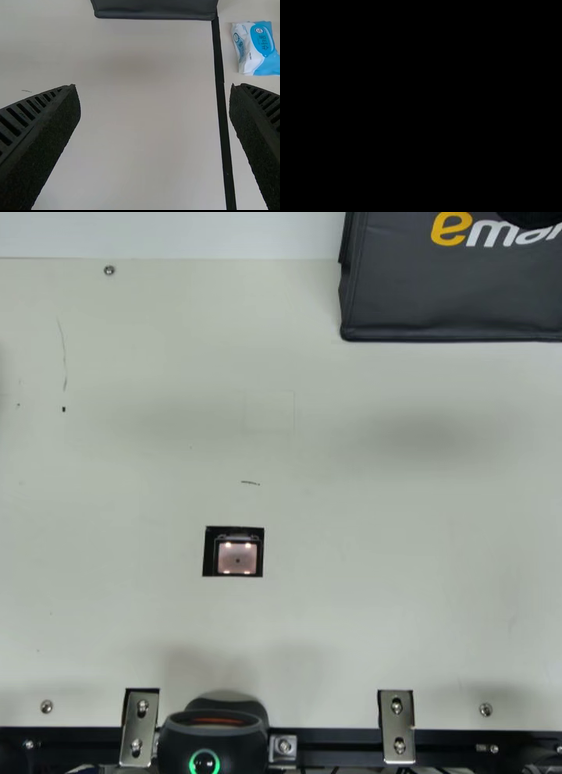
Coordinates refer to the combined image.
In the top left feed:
What depth would a depth sensor at the camera report for the pack near <258, 48>?
17.4 inches
Length of the pack near <258, 48> (longest side)?
4.8 inches
how wide would u say the pack near <258, 48> is
3.2 inches
